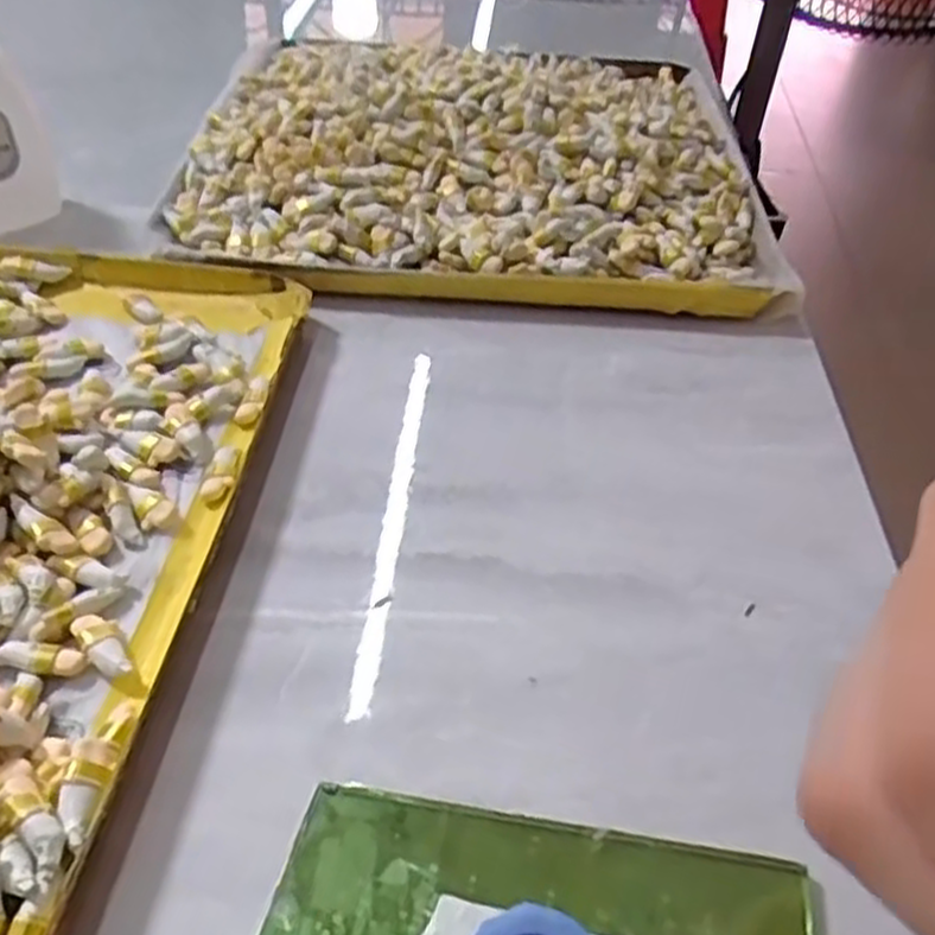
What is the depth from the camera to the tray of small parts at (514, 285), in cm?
39.4
